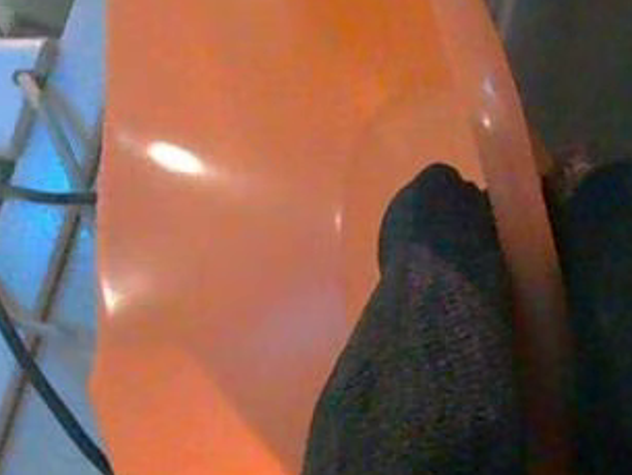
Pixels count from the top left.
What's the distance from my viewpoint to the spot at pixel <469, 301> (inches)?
In this image, the depth of the spot at pixel <469, 301> is roughly 2.7 in.
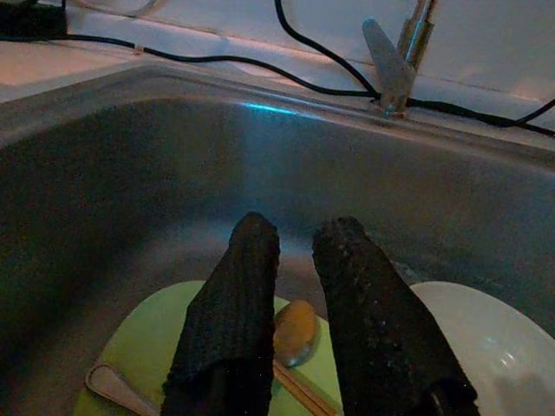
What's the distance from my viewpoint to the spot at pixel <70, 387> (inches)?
In this image, the depth of the spot at pixel <70, 387> is roughly 9.3 in.
